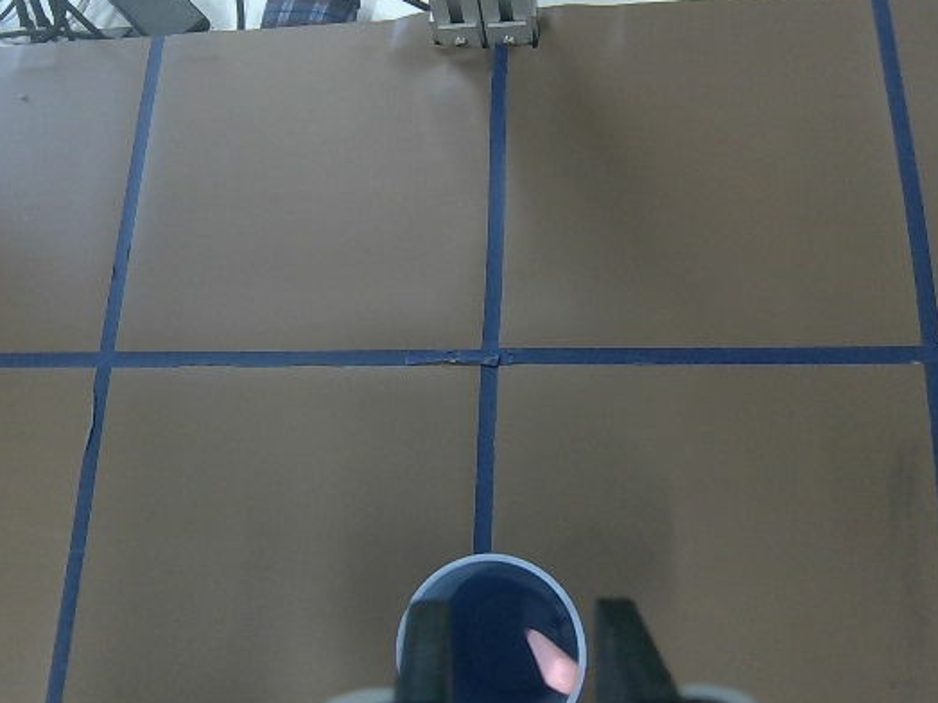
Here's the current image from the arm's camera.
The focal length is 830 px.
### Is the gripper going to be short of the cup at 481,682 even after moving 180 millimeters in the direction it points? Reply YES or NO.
YES

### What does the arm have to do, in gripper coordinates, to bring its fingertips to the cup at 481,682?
left 2 millimeters; down 138 millimeters; forward 257 millimeters

